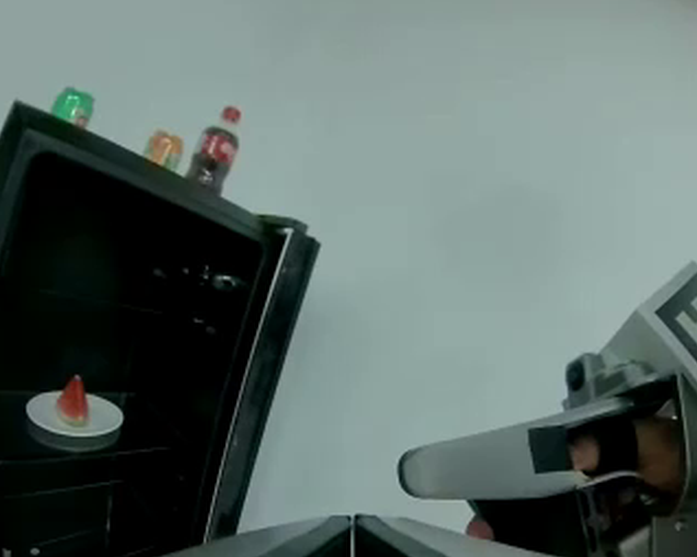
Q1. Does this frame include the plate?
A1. yes

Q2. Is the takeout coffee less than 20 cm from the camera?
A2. I can't answer that: there isn't a takeout coffee in the photo.

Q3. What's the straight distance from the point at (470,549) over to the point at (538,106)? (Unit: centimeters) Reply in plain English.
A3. It's about 107.1 cm.

